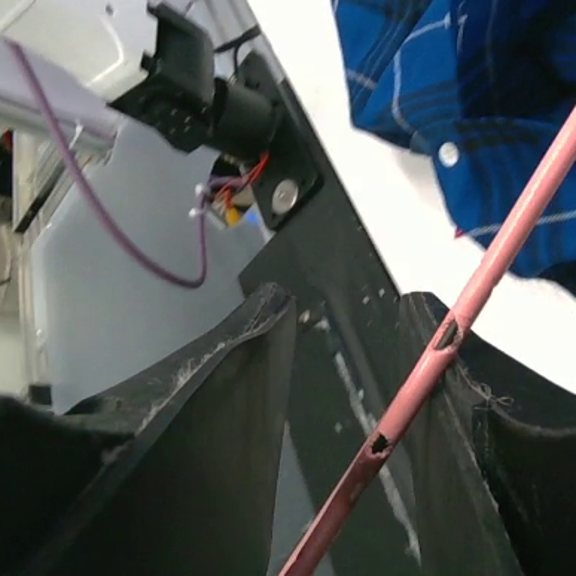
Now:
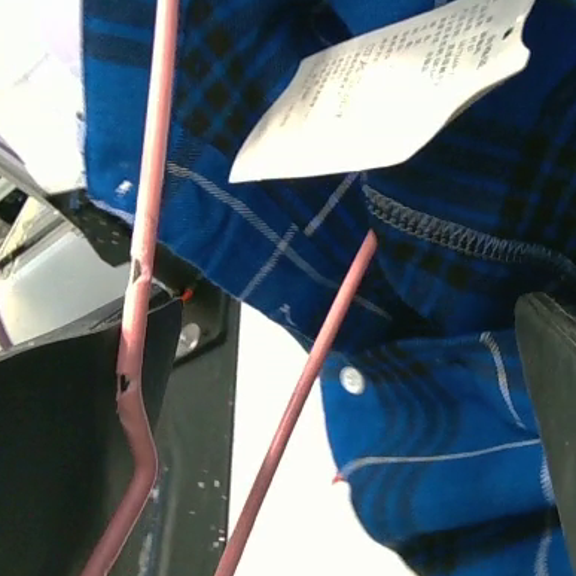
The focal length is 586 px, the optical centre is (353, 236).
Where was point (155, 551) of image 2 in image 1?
[348, 360]
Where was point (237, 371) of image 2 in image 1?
[351, 200]
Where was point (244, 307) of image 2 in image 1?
[329, 146]
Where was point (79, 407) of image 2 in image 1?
on the gripper
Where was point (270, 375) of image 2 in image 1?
[388, 189]
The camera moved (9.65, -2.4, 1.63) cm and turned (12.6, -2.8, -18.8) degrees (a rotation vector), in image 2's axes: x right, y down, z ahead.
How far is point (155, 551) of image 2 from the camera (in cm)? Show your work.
Same point in image 1: (348, 360)
Lens distortion: small
With the camera's turn undone = (348, 360) rotated by (-12.6, 2.8, 18.8) degrees = (312, 497)
Disparity in x = 312 − 155 = 157 px
Pixels from centre = 312 − 353 = -41 px
Depth = (focal length × move right − pixels from centre × move ahead) ÷ disparity = (586 × 9.65 − (-41) × 1.63) ÷ 157 = (5654.9 − (-66.83)) ÷ 157 = 5721.73 ÷ 157 = 36.4 cm
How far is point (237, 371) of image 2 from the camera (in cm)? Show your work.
Same point in image 1: (351, 200)
Lens distortion: small
With the camera's turn undone = (351, 200) rotated by (-12.6, 2.8, 18.8) degrees = (370, 333)
Disparity in x = 370 − 237 = 133 px
Pixels from centre = 370 − 353 = 17 px
Depth = (focal length × move right − pixels from centre × move ahead) ÷ disparity = (586 × 9.65 − 17 × 1.63) ÷ 133 = (5654.9 − 27.71) ÷ 133 = 5627.19 ÷ 133 = 42.3 cm
